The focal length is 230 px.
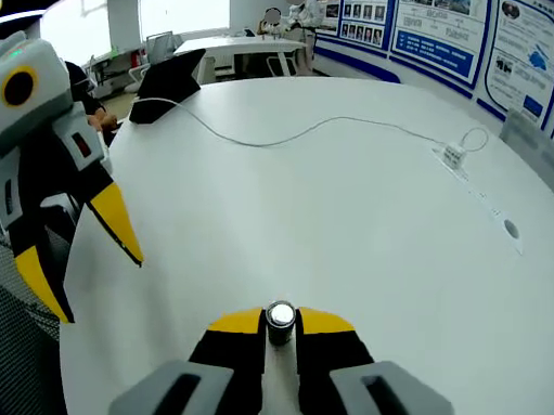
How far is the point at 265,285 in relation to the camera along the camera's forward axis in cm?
17.7

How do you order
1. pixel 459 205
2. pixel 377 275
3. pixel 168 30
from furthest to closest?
pixel 168 30
pixel 459 205
pixel 377 275

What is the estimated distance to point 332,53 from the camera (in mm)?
3102

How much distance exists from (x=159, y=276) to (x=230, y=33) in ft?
14.955

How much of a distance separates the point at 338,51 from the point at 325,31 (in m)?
0.562

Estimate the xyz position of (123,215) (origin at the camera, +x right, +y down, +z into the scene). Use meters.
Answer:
(-0.084, 0.005, 0.104)

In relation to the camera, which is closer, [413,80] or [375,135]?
[375,135]

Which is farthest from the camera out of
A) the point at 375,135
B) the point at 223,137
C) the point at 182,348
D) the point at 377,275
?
the point at 375,135

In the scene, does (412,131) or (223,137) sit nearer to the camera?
(223,137)

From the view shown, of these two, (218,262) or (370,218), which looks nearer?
(218,262)

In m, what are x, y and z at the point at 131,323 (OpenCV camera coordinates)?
(-0.119, 0.095, 0.141)

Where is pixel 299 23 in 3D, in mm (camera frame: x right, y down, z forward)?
(222, -1872, 1763)

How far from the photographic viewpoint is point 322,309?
0.162m

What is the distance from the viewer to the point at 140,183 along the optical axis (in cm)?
26.0

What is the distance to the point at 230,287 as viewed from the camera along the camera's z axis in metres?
0.174

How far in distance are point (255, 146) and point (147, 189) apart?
160mm

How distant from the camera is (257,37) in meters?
2.259

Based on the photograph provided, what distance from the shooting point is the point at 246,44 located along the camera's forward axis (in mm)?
1590

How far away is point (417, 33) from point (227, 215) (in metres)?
2.694

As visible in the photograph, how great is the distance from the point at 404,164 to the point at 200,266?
31.5cm

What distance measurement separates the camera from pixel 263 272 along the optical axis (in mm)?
185

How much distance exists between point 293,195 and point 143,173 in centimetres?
20.4

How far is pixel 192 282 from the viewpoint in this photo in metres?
0.175
